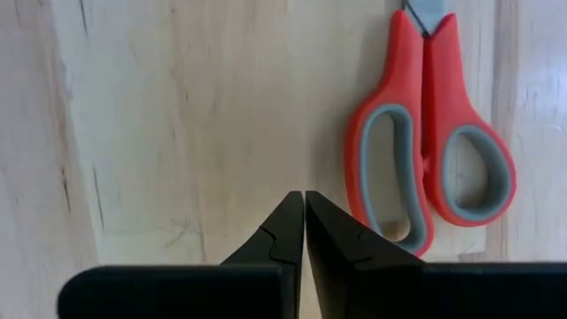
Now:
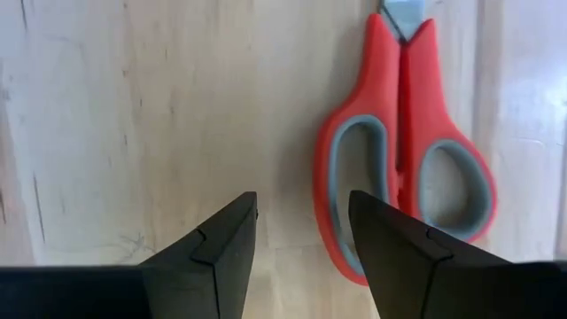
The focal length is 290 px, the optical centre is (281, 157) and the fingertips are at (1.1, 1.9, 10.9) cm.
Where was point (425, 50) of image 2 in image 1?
[447, 41]
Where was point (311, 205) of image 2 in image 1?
[344, 191]
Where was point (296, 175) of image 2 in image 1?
[329, 162]
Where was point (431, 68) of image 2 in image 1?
[453, 59]
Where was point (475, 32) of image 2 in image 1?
[494, 24]
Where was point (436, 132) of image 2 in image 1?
[458, 118]
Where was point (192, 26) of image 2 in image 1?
[232, 27]
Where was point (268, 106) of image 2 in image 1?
[302, 100]
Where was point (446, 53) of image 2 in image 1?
[467, 45]
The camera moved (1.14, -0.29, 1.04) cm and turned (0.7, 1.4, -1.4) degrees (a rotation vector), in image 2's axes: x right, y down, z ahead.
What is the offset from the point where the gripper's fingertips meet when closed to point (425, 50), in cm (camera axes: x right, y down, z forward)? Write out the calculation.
Match in image 1: (447, 41)
Lens distortion: small
Corrected for the turn = (447, 41) rotated by (-0.7, -1.4, 1.4) degrees = (440, 51)
Shift in x = 440 - 425 = 15 px
Pixels from centre = 440 - 281 = 159 px
Depth = (focal length × move right - pixels from centre × move ahead) / shift = (290 × 1.14 - 159 × 1.04) / 15 = (330.6 - 165.36) / 15 = 165.24 / 15 = 11.0 cm
Right of the camera = (x - centre x) × depth / focal length = (425 - 281) × 11.0 / 290 = 5.5 cm
Down from the camera = (y - centre y) × depth / focal length = (50 - 157) × 11.0 / 290 = -4.1 cm
Offset = (right, down, depth) - fingertips = (5.5, -4.1, 11.0) - (1.1, 1.9, 10.9) = (4.4, -6.0, 0.1) cm
Between the fingers? no
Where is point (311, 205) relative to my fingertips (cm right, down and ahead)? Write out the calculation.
Match in image 1: (344, 191)
Lens distortion: small
Corrected for the turn = (344, 191) rotated by (-0.7, -1.4, 1.4) degrees = (336, 196)
Shift in x = 336 - 311 = 25 px
Pixels from centre = 336 - 281 = 55 px
Depth = (focal length × move right - pixels from centre × move ahead) / shift = (290 × 1.14 - 55 × 1.04) / 25 = (330.6 - 57.2) / 25 = 273.4 / 25 = 10.9 cm
Right of the camera = (x - centre x) × depth / focal length = (311 - 281) × 10.9 / 290 = 1.1 cm
Down from the camera = (y - centre y) × depth / focal length = (205 - 157) × 10.9 / 290 = 1.8 cm
Offset = (right, down, depth) - fingertips = (1.1, 1.8, 10.9) - (1.1, 1.9, 10.9) = (0.0, -0.1, 0.0) cm
Between the fingers? yes
